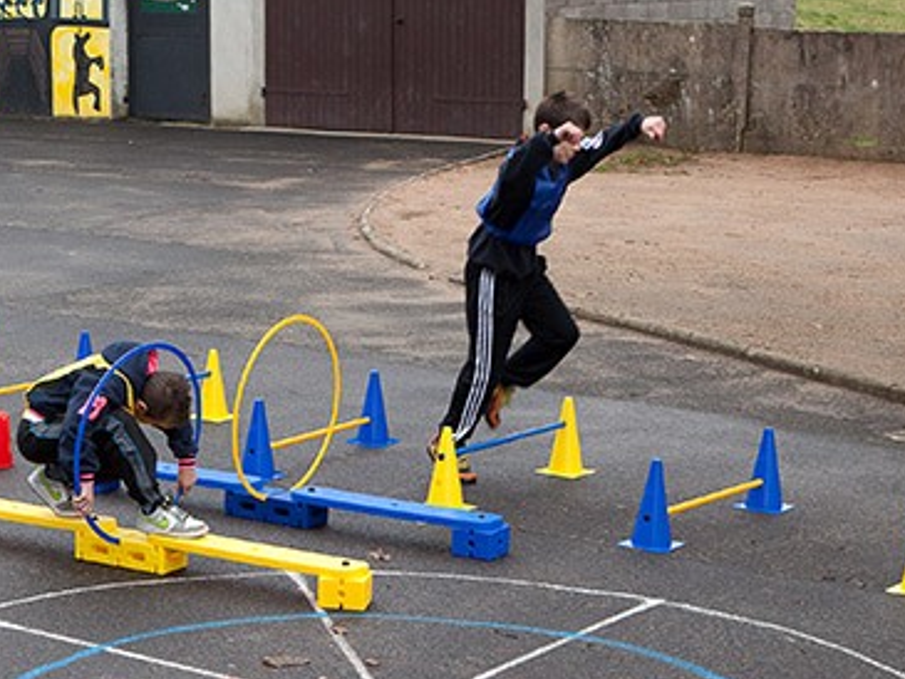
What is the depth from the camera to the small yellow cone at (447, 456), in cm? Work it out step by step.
Edge pixels: (449, 428), (447, 508)
Real span across the view ≈ 37.7 cm
Span in pixels = √((449 − 447)² + (508 − 428)²) = 80 px
Focal length ≈ 2250 px
Distance = focal length × real span / span in pixels = 2250 × 37.7 / 80 = 1060.3 cm
